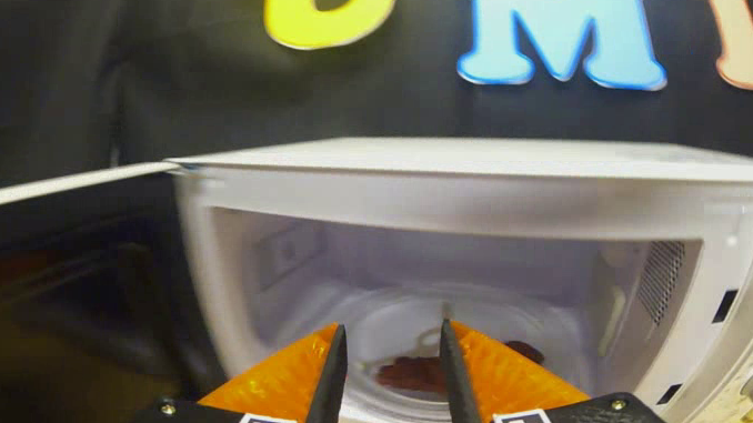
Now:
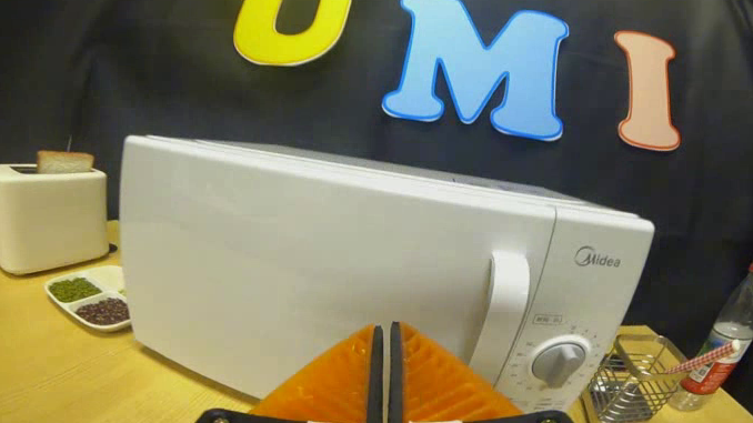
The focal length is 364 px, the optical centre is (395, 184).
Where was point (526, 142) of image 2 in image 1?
[630, 94]
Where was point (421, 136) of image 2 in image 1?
[511, 101]
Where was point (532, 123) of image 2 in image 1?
[633, 72]
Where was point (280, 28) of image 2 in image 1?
[319, 5]
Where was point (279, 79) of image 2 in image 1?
[331, 63]
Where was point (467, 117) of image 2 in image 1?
[560, 72]
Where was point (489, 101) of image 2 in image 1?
[581, 52]
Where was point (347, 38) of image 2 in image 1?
[400, 3]
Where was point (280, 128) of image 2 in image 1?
[346, 116]
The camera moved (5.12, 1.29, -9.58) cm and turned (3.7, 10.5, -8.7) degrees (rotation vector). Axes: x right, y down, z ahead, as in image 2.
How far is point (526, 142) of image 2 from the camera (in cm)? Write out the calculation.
Match in image 1: (630, 94)
Lens distortion: too large to triangulate
Depth by eye ≈ 60.1 cm
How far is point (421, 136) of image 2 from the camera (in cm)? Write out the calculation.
Match in image 1: (511, 101)
Lens distortion: too large to triangulate
Depth by eye ≈ 62.0 cm
